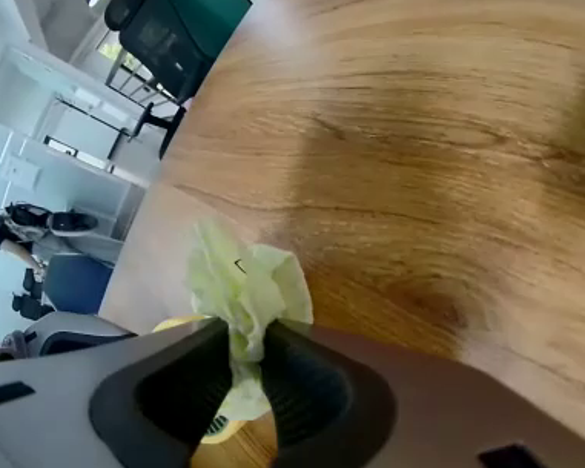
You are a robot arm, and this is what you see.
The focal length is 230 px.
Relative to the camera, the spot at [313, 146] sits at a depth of 16 centimeters.
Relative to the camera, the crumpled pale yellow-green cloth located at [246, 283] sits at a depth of 9 centimeters.
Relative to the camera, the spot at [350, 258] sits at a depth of 13 centimeters.
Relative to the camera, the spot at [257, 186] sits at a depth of 18 centimeters.
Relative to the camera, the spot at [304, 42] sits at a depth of 20 centimeters.
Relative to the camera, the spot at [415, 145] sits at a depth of 13 centimeters.
